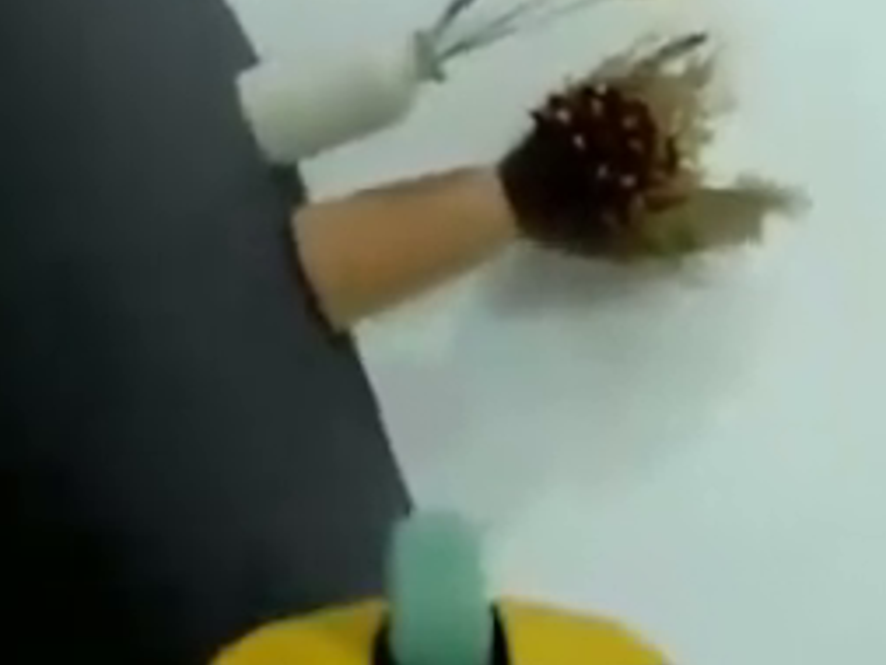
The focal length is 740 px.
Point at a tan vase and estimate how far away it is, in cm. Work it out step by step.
Location: (376, 246)
Opposite edges: (383, 188), (430, 290)
Apparent size = √((430 − 383)² + (290 − 188)²) = 112 px
True size ≈ 7.3 cm
Distance = focal length × true size / apparent size = 740 × 7.3 / 112 = 48.2 cm
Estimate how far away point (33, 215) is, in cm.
14.7
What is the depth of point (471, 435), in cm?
57.3
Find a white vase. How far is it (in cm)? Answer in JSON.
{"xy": [306, 106], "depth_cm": 48.1}
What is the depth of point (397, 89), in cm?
49.6
